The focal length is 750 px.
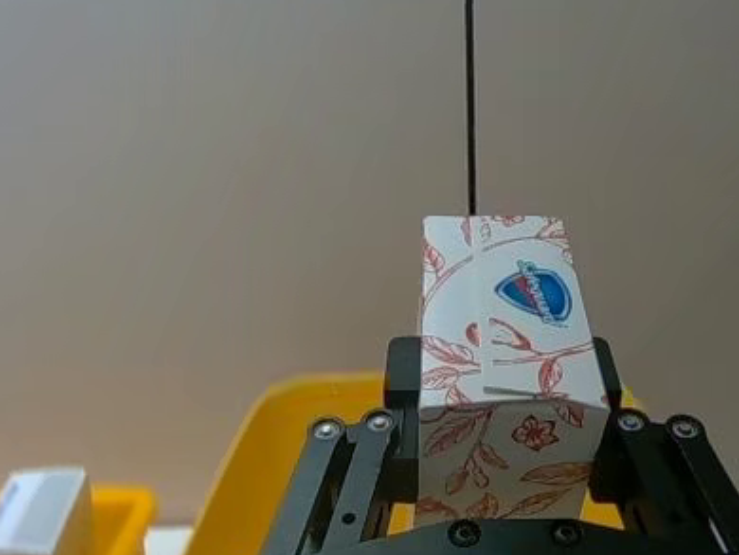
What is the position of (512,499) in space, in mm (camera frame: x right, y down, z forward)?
(30, 46, 156)

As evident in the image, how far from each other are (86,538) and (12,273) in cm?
16.6

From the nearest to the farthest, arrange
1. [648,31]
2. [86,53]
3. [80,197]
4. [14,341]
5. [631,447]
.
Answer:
1. [631,447]
2. [648,31]
3. [86,53]
4. [80,197]
5. [14,341]

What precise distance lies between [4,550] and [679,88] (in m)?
0.39

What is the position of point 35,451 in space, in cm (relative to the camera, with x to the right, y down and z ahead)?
(-20.7, 10.8, 50.0)

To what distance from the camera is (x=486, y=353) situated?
145mm

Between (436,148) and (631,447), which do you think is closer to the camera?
(631,447)

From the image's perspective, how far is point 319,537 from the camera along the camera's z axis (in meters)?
0.14

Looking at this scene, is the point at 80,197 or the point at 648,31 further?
the point at 80,197

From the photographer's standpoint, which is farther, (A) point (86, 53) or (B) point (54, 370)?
(B) point (54, 370)

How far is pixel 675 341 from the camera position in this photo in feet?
1.46

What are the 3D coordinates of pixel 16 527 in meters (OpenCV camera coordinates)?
(-0.150, 0.106, 0.346)

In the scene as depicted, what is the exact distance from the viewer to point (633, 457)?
5.48 inches

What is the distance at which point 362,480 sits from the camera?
0.465ft

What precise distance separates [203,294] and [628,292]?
0.828 feet

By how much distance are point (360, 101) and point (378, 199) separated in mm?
57

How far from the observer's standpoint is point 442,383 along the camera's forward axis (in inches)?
5.60

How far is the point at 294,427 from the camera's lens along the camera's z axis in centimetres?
42.8

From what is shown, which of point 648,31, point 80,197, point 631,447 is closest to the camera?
point 631,447

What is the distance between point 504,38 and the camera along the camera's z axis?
0.39 m

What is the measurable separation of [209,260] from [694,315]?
29.2cm

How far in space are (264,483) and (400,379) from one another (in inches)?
10.70

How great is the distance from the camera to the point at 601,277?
0.43 meters
